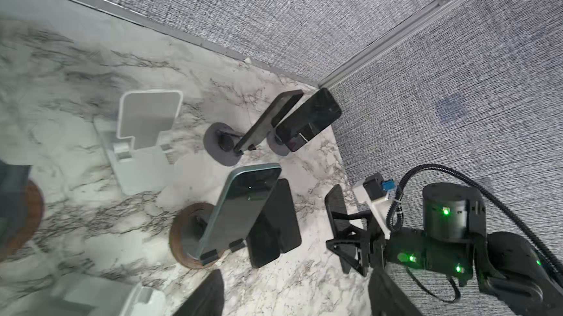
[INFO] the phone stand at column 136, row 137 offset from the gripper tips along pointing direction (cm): 19.3
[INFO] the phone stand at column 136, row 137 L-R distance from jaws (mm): left by 196
